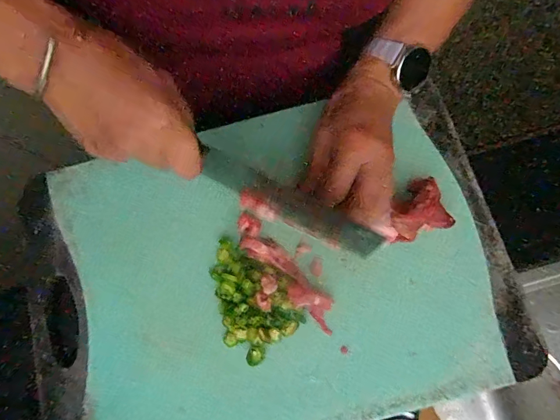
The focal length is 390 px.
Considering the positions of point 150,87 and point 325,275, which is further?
point 325,275

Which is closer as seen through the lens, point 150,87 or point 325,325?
point 150,87

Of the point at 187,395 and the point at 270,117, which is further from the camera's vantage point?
the point at 270,117

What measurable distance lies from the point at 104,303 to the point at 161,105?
0.21m

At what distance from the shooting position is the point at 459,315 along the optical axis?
0.35 m

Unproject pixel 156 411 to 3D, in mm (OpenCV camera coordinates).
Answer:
(-108, 176, 343)

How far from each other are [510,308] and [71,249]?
0.41m

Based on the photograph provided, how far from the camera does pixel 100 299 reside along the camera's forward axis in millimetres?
372

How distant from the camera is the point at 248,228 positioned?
1.216ft

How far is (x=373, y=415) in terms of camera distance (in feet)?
1.07

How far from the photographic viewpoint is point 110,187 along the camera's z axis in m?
0.40

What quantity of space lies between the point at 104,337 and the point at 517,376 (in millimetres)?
361

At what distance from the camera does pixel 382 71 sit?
34.1 cm

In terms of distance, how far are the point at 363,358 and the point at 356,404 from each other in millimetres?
37

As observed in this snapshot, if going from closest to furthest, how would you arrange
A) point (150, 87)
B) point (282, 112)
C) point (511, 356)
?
point (150, 87), point (511, 356), point (282, 112)

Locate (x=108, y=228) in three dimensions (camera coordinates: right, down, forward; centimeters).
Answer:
(-16.9, 1.9, 38.8)

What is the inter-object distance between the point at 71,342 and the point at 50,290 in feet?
0.18

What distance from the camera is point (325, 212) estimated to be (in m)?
0.33

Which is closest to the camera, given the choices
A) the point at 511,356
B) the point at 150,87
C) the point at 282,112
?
the point at 150,87

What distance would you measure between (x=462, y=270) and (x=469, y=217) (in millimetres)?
49

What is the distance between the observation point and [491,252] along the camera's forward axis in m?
0.35

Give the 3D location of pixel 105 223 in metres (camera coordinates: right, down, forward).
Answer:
(-0.172, 0.013, 0.389)

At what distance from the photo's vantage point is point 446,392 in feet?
1.07
